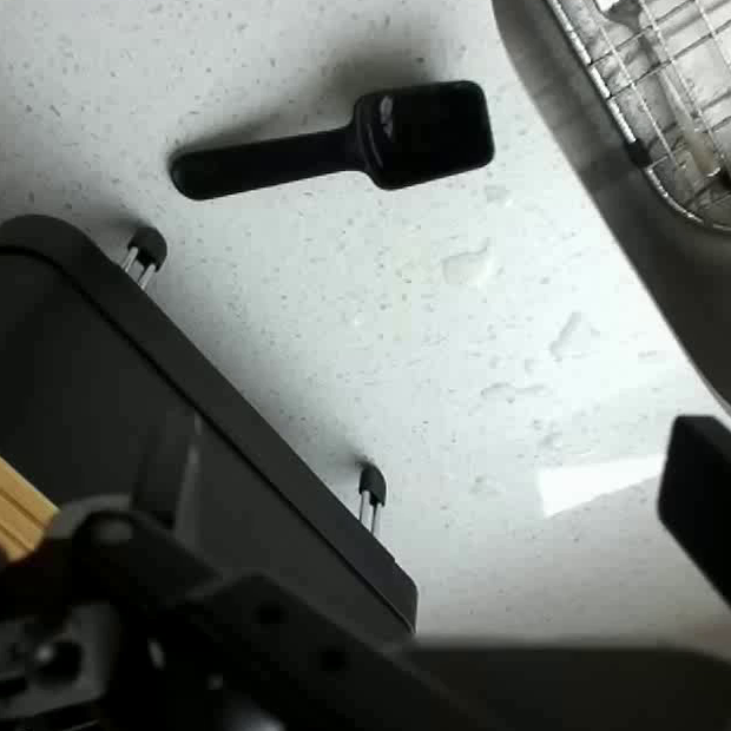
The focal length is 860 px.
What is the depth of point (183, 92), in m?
0.39
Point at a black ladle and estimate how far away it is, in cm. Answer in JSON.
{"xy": [415, 139], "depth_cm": 36.0}
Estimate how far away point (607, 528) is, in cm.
51.0
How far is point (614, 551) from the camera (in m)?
0.52
